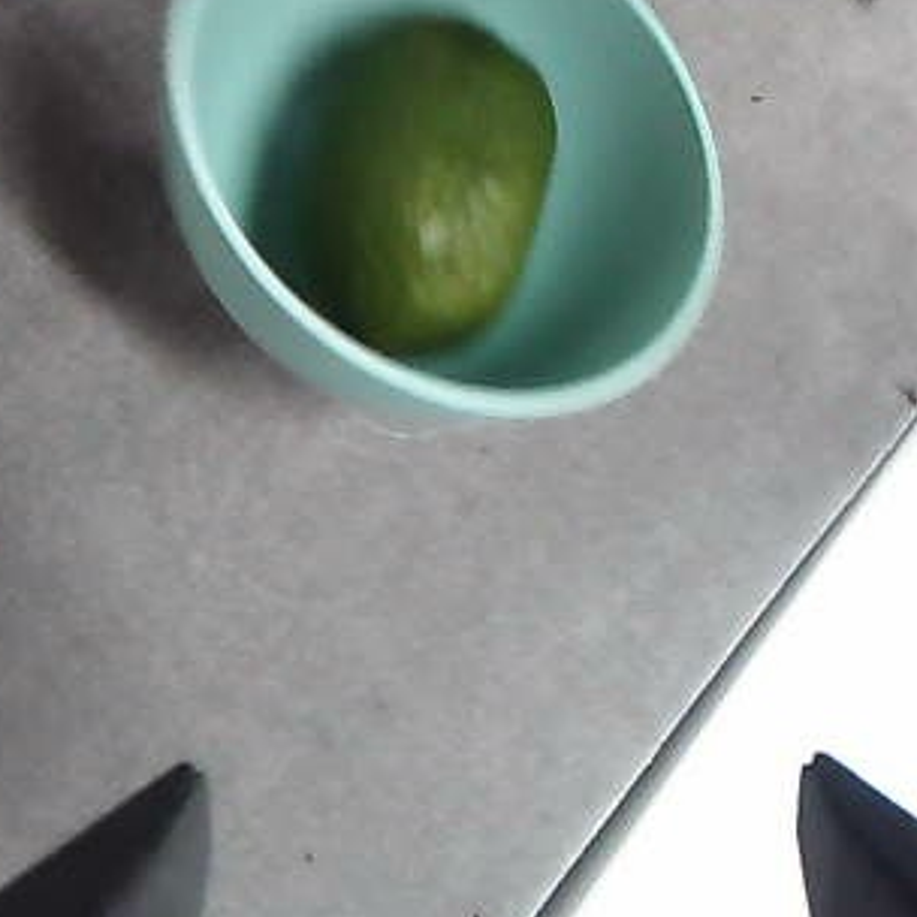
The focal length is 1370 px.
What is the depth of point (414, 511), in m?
0.341
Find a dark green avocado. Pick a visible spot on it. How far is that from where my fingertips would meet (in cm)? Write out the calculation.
Where the fingertips would meet: pixel (519, 798), depth ≈ 12.3 cm
Dark green avocado: pixel (435, 182), depth ≈ 29.5 cm
Forward = object depth - fingertip depth = 29.5 - 12.3 = 17.2 cm
Right of the fingertips ≈ -1.7 cm
Down from the fingertips ≈ -9.2 cm
Total distance = √(forward² + right² + down²) = √(17.2² + (-1.7)² + (-9.2)²) = 19.6 cm
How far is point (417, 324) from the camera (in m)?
0.304
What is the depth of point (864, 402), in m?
0.425
